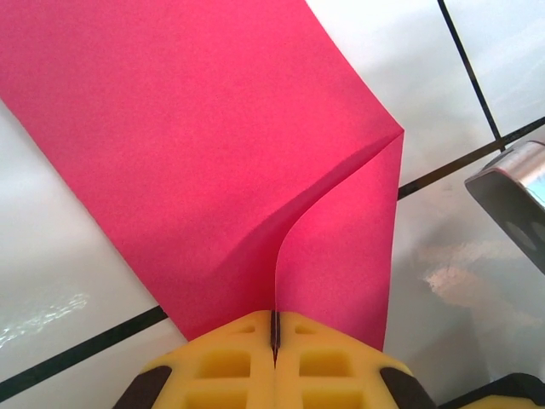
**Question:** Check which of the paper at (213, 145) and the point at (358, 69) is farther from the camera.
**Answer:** The point at (358, 69).

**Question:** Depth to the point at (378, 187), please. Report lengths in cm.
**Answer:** 11.6 cm.

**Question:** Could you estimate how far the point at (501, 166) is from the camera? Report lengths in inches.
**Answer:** 3.1 in.

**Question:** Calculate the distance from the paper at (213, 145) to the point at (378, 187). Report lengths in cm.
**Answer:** 5.8 cm.

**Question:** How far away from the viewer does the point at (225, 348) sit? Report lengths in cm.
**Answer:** 7.1 cm.

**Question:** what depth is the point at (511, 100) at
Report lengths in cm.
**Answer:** 15.2 cm.

